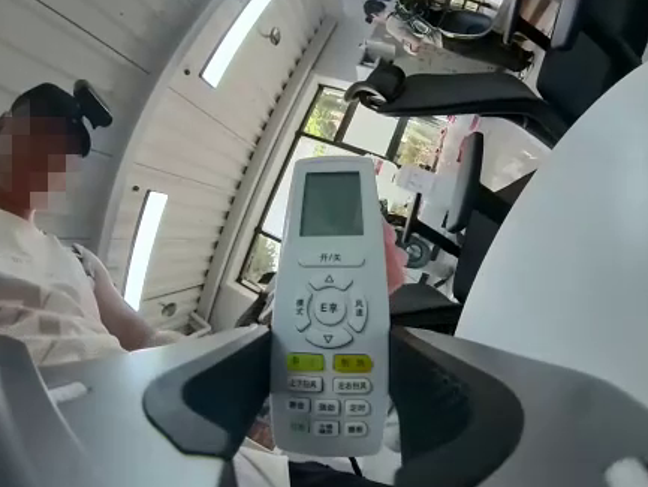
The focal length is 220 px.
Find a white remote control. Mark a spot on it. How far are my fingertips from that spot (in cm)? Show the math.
Where the fingertips would meet: at (318, 323), depth ≈ 10.7 cm
White remote control: at (329, 309), depth ≈ 9.0 cm
Ahead = object depth - fingertip depth = 9.0 - 10.7 = -1.7 cm
Right of the fingertips ≈ 0.6 cm
Down from the fingertips ≈ -1.4 cm
Distance = √(ahead² + right² + down²) = √((-1.7)² + 0.6² + (-1.4)²) = 2.3 cm
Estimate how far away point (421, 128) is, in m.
3.208
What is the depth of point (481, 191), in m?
0.442
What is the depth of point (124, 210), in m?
1.702
